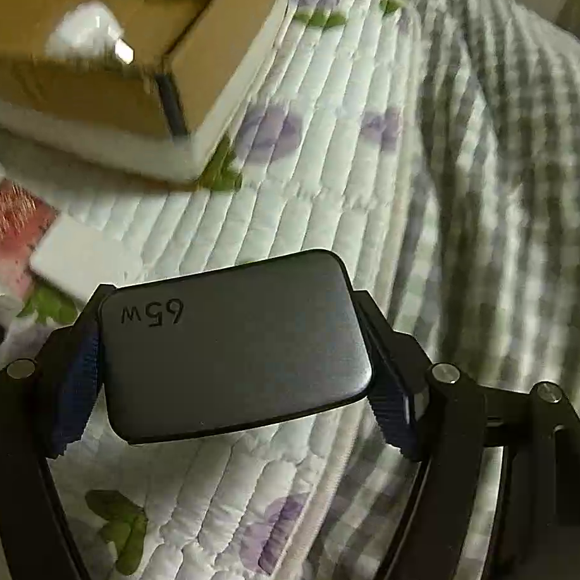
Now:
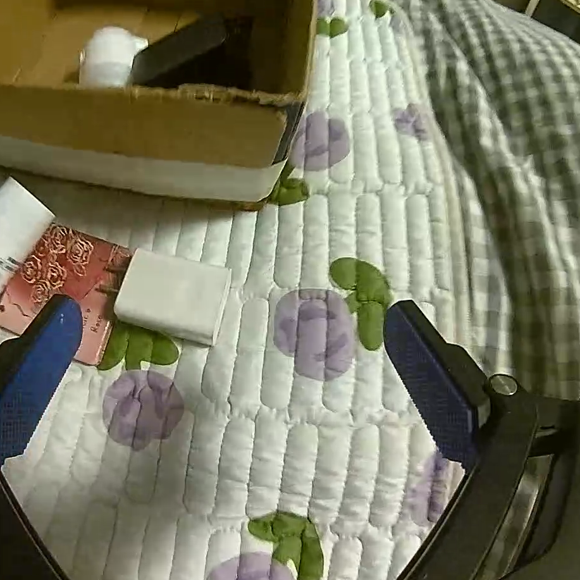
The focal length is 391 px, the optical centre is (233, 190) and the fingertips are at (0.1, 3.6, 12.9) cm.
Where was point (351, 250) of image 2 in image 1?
[264, 255]
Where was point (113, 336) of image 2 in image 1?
[34, 289]
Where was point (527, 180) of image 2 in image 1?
[503, 214]
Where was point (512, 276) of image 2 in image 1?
[455, 328]
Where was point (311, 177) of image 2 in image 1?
[249, 169]
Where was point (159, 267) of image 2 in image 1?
[71, 234]
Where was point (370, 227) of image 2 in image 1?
[292, 234]
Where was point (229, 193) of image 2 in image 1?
[151, 168]
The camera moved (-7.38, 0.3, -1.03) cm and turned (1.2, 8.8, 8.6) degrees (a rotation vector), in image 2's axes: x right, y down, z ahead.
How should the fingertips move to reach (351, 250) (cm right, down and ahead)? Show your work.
Match in image 1: (264, 255)
Lens distortion: small
Without the rotation = (264, 255) rotated by (-1.2, -8.8, -8.6) degrees = (214, 262)
Disparity in x = 214 - 351 = -137 px
Pixels from centre = 214 - 233 = -19 px
Depth = (focal length × move right - pixels from centre × move ahead) / disparity = (391 × (-7.38) - (-19) × (-1.03)) / (-137) = (-2885.58 - 19.57) / (-137) = -2905.15 / (-137) = 21.2 cm
Right of the camera ≈ 6.7 cm
Down from the camera ≈ 3.4 cm
From the fingertips = (right, down, depth) - fingertips = (6.7, 3.4, 21.2) - (0.1, 3.6, 12.9) = (6.6, -0.2, 8.3) cm
Between the fingers? no
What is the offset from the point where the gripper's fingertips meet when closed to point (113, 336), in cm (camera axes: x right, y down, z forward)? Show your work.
Match in image 1: (34, 289)
Lens distortion: too large to triangulate
Estimated depth ≈ 19.1 cm
Right of the camera ≈ -6.4 cm
Down from the camera ≈ 7.8 cm
From the fingertips = (right, down, depth) - fingertips = (-6.4, 7.8, 19.1) - (0.1, 3.6, 12.9) = (-6.5, 4.2, 6.2) cm
Between the fingers? no
